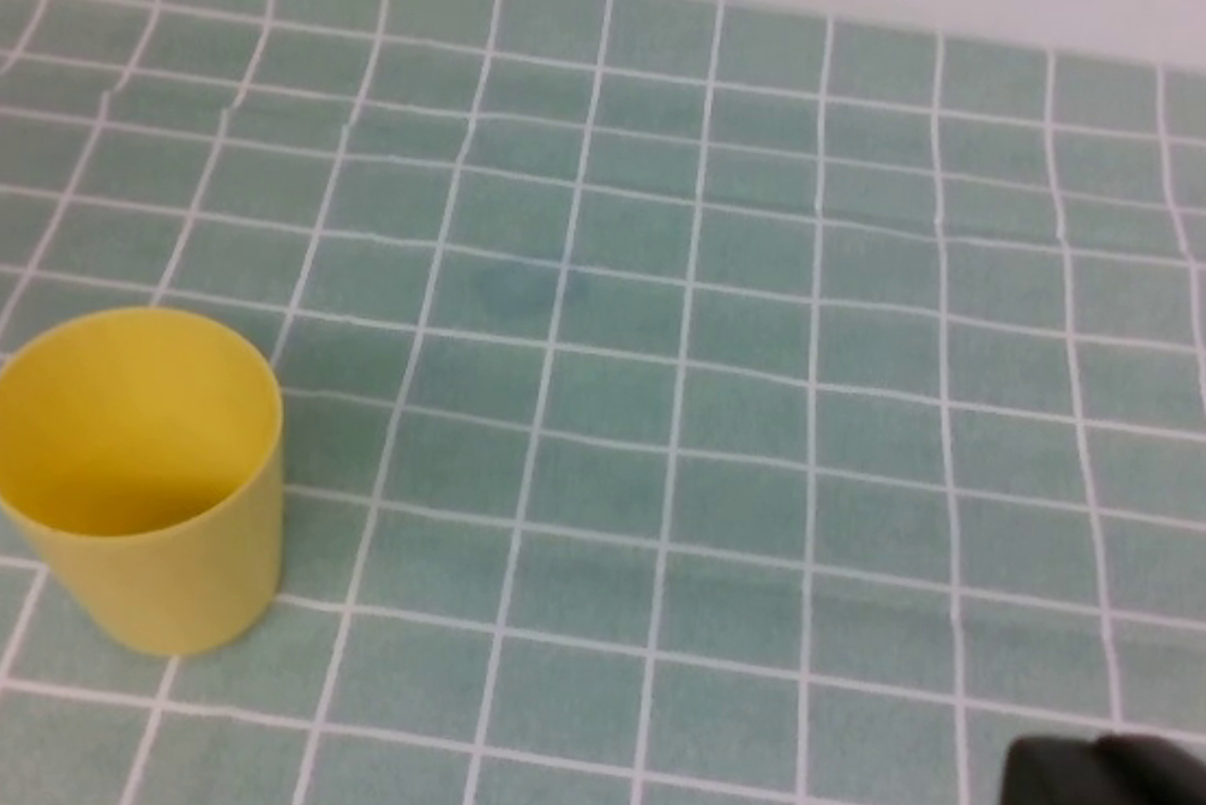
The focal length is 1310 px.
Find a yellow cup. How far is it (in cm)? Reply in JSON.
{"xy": [129, 428], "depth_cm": 38.9}
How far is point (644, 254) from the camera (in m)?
0.51
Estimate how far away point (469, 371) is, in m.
0.47
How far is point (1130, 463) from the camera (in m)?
0.47
